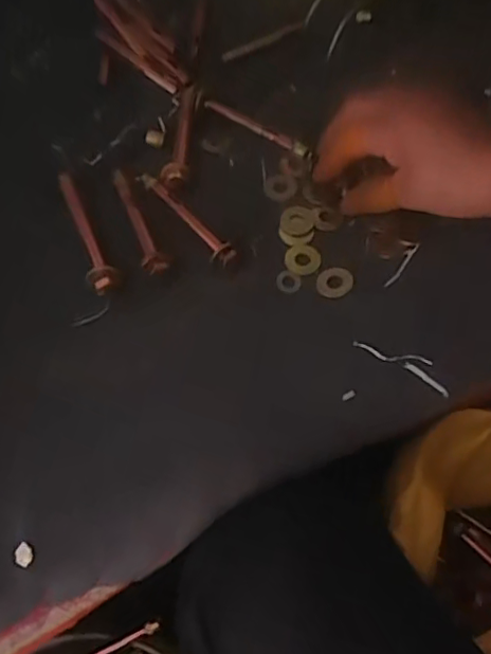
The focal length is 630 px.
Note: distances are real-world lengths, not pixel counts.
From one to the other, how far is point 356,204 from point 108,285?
17.7 cm

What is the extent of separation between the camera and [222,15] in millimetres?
664

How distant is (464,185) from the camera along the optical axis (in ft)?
1.340

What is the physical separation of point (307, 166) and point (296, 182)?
15mm

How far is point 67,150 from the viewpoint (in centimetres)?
49.2

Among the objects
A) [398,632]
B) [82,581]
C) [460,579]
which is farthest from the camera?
[460,579]

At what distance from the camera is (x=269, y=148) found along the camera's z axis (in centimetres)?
46.3

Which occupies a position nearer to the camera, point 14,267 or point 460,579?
point 14,267

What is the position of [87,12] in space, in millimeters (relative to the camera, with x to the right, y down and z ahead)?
(-126, -253, 530)

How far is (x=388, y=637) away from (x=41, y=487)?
0.777ft

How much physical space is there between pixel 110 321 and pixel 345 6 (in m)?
0.369

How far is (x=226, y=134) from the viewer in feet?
1.588

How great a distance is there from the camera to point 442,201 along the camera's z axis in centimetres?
42.6

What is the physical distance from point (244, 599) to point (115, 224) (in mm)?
261

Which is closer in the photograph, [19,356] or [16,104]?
[19,356]

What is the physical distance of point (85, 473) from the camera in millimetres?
353

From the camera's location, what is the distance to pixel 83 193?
458 mm

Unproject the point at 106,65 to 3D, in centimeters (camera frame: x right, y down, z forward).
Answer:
(-11.1, -21.1, 52.9)

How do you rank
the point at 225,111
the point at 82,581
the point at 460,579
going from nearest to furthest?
the point at 82,581 < the point at 225,111 < the point at 460,579

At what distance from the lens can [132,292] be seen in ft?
1.354

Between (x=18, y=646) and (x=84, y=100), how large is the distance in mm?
392

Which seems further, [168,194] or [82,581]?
[168,194]

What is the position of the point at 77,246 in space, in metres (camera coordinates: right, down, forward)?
(-0.113, -0.054, 0.438)
